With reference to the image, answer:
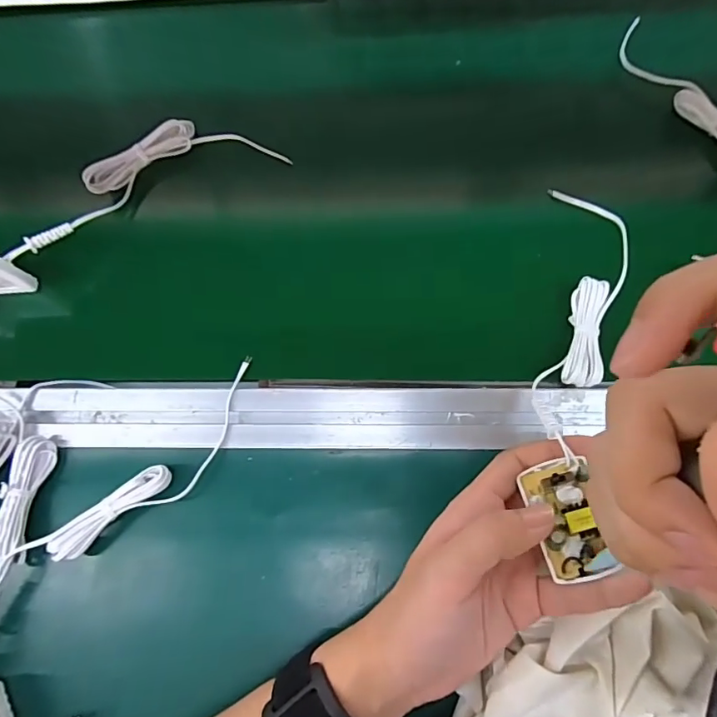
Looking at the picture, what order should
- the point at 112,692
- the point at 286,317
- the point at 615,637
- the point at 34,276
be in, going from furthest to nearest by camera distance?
1. the point at 286,317
2. the point at 34,276
3. the point at 112,692
4. the point at 615,637

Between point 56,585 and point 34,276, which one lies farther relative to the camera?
point 34,276

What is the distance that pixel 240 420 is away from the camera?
0.341 meters

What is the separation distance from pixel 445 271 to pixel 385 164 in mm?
125

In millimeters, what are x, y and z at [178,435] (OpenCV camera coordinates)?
(-117, 51, 339)

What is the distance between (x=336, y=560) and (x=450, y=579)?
12.9cm

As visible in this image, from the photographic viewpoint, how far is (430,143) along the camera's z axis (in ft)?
1.701

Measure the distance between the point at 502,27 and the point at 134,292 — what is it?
0.422 m

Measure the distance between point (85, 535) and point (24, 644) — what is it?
87mm

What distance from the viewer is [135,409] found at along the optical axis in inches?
14.02

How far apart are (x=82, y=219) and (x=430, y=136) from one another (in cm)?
33.2

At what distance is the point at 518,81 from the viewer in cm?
49.2

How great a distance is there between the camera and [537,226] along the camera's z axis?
1.666 feet

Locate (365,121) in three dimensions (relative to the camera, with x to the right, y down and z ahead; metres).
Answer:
(0.009, -0.238, 0.510)

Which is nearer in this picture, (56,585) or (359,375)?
(56,585)

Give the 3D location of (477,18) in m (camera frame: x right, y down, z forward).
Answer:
(0.118, -0.331, 0.486)

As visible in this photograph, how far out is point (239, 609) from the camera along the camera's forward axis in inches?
12.40

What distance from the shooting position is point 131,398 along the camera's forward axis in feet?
1.168

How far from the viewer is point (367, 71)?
0.501 m

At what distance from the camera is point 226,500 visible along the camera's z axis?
0.328 m

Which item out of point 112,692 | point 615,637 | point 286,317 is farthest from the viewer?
point 286,317

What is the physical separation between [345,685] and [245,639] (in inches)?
4.13
